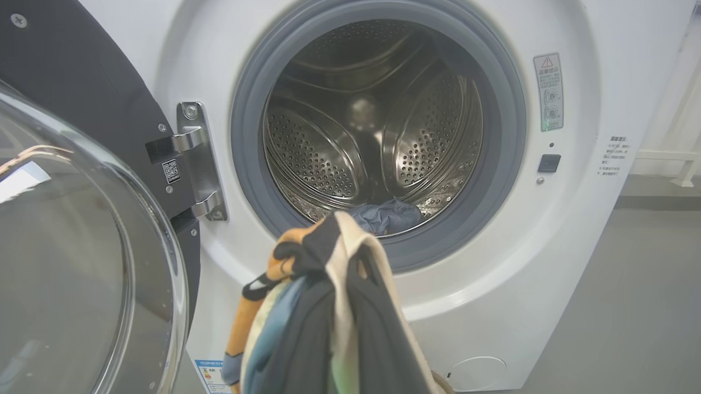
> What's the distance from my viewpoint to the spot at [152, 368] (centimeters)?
20.9
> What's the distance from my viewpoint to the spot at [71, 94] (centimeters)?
18.0
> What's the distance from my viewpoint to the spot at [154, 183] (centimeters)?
24.9
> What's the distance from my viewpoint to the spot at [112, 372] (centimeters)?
22.0
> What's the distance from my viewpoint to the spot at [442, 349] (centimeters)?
45.4
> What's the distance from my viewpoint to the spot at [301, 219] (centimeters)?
42.3
